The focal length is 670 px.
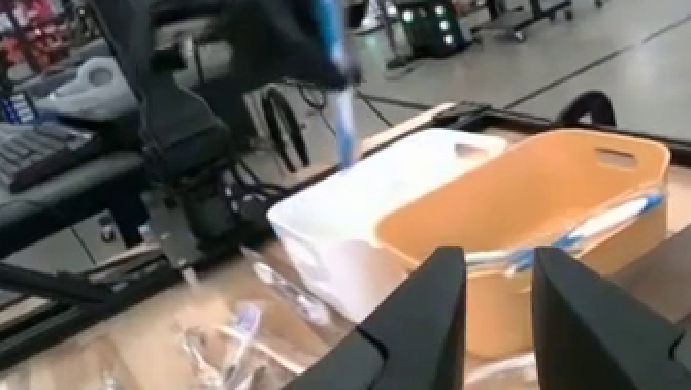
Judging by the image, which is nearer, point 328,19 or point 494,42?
point 328,19

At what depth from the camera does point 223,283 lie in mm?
704

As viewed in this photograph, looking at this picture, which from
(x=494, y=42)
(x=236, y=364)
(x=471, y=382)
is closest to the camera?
(x=471, y=382)

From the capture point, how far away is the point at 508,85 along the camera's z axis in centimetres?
400.2

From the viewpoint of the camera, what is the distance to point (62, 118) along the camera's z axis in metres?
1.363

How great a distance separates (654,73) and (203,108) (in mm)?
3302

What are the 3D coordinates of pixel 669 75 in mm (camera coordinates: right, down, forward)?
(1708, -630, 3314)

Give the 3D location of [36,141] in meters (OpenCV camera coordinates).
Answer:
(-0.560, -0.101, 1.304)

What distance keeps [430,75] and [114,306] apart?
4.368 metres

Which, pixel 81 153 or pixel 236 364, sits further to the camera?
pixel 81 153

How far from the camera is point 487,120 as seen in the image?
86.3cm

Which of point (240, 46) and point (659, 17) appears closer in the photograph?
point (240, 46)

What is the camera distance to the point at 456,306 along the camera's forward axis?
0.275 feet

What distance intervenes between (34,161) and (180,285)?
52.7 cm

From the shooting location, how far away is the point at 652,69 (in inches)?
136.24

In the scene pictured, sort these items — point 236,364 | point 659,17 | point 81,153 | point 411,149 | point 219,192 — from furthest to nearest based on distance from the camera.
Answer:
point 659,17
point 81,153
point 219,192
point 411,149
point 236,364

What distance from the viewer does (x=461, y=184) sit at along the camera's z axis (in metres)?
0.542

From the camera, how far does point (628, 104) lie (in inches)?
124.88

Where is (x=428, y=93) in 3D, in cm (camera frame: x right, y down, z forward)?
(55.9, -67.8, 442.7)

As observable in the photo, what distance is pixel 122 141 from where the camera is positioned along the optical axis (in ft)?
3.631

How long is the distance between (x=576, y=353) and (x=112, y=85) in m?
1.184

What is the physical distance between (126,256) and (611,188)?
22.59 inches

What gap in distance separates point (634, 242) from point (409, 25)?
494.0 centimetres
